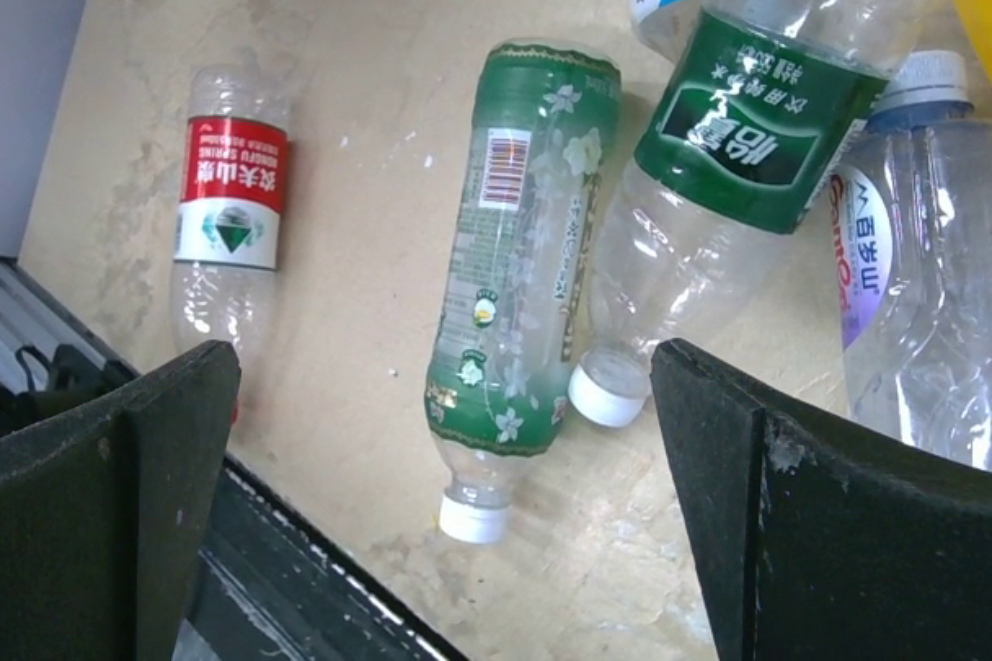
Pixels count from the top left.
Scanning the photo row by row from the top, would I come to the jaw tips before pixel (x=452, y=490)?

Yes.

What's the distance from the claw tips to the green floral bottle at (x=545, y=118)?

That's about 16.8 cm.

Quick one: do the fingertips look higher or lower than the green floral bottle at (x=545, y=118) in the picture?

In the picture, the fingertips appear lower than the green floral bottle at (x=545, y=118).

